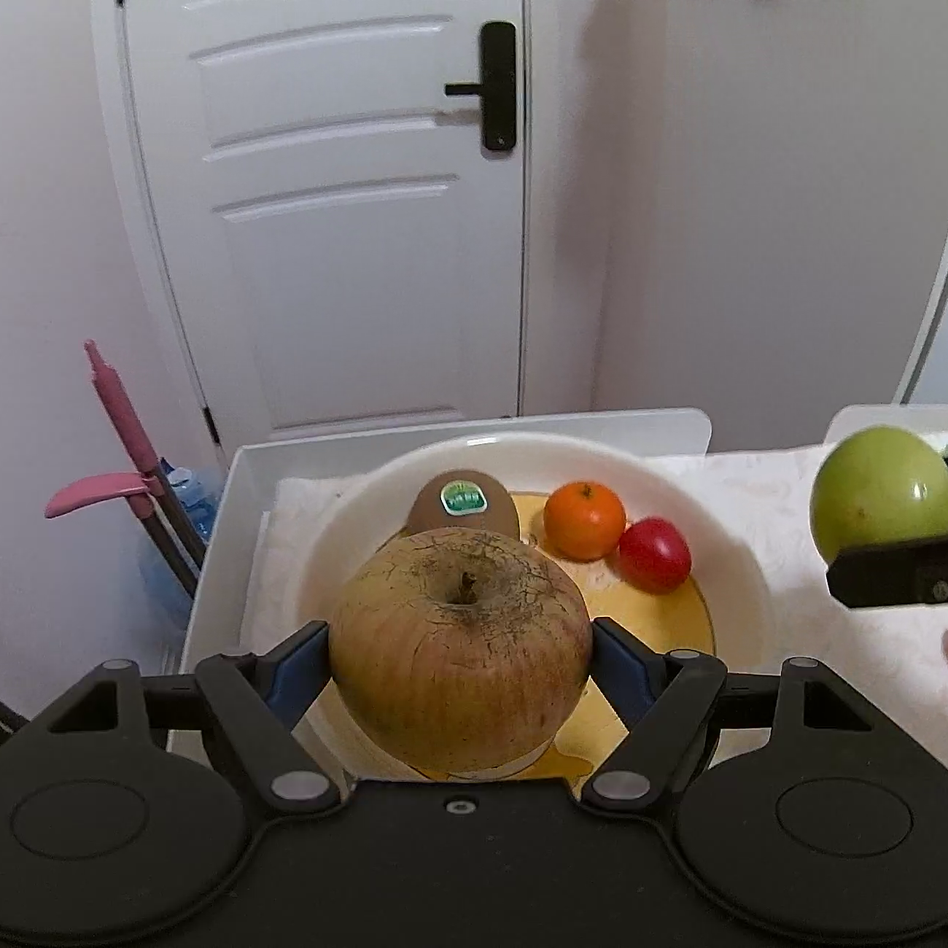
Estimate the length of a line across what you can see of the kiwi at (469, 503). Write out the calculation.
Actual size ≈ 4.3 cm
Edges: (415, 501), (514, 505)
Size in pixels = sqrt((514 - 415)^2 + (505 - 501)^2) = 99 px
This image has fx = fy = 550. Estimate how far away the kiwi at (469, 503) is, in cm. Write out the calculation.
Depth = focal length * actual size / size in pixels = 550 * 4.3 / 99 = 23.9 cm
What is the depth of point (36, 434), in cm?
59.9
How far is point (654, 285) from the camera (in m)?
0.875
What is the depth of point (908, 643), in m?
0.207
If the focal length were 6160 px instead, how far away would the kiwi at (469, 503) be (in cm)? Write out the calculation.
Depth = focal length * actual size / size in pixels = 6160 * 4.3 / 99 = 267.6 cm
